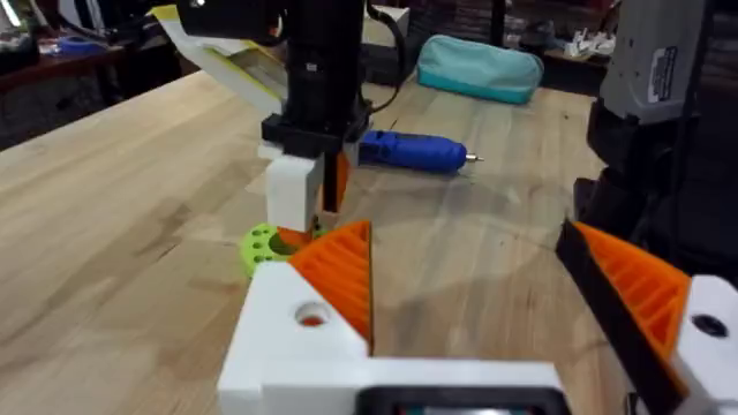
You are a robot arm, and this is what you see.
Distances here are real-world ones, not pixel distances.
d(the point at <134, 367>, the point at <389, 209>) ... 29.8 cm
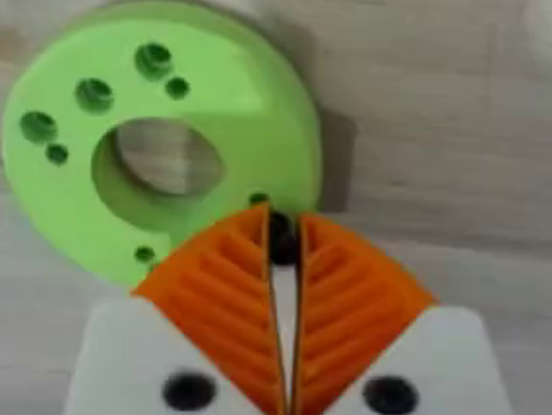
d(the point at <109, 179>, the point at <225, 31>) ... 5.2 cm
